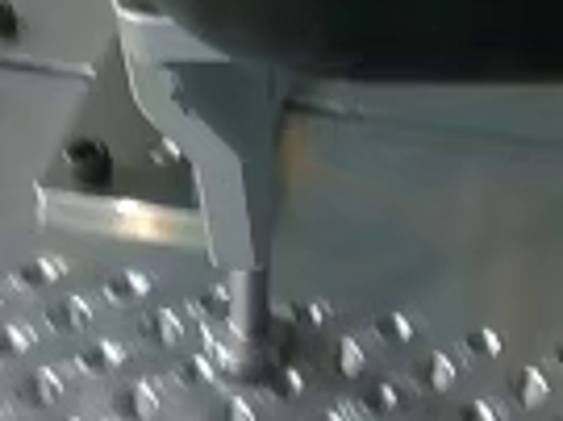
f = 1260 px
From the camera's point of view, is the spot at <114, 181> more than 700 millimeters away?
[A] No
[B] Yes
A
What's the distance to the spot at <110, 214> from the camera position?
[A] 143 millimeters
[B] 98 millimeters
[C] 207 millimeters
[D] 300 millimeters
D
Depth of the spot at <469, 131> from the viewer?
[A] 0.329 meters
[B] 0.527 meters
A
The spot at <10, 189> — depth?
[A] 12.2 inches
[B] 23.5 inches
A
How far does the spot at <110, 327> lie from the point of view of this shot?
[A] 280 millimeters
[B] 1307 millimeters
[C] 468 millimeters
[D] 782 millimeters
A
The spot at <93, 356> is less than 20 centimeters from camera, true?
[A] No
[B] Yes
A
